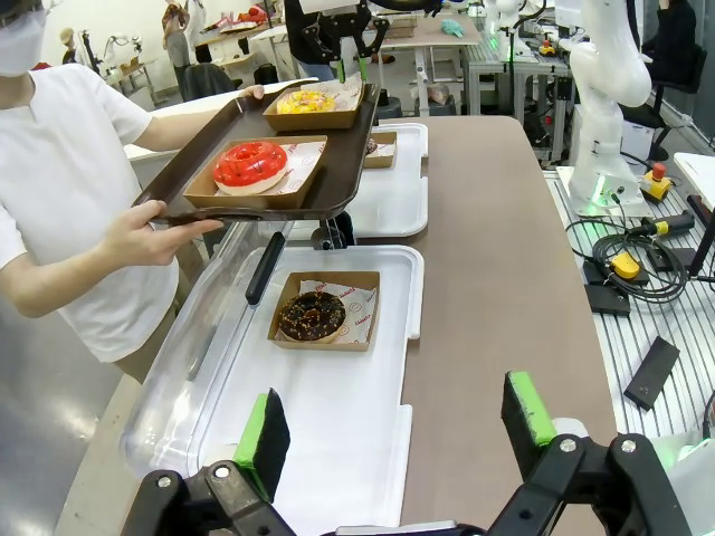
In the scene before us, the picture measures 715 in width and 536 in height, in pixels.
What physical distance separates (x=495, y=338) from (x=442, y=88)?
2.307 m

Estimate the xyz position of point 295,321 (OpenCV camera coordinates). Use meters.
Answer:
(-0.085, 0.065, 0.551)

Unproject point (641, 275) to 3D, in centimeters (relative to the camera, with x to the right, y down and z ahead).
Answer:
(59.5, 0.3, 70.0)

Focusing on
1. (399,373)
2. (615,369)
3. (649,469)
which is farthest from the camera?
(615,369)

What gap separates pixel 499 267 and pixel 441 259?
0.095 meters

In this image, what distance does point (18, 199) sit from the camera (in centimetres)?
45.7

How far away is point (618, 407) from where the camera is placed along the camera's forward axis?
0.543 metres

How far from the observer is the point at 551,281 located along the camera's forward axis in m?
0.572

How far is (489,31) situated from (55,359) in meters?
3.424

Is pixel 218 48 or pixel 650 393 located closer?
pixel 650 393

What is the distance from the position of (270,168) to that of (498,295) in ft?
1.197

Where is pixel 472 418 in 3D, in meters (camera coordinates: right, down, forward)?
(0.135, 0.170, 0.443)

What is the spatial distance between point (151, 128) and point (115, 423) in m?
1.389

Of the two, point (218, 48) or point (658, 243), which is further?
point (218, 48)

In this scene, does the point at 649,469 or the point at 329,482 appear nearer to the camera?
the point at 649,469

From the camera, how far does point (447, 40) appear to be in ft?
6.211

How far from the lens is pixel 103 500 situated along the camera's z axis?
120.0cm

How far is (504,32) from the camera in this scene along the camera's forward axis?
2.127 m

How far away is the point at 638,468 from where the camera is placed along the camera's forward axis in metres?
0.075

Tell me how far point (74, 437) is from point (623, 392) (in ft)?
6.708

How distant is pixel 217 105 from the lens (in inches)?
58.09

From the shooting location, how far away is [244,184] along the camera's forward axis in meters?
0.445

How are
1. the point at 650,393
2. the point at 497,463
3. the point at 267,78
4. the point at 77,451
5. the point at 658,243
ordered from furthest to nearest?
1. the point at 267,78
2. the point at 77,451
3. the point at 658,243
4. the point at 650,393
5. the point at 497,463
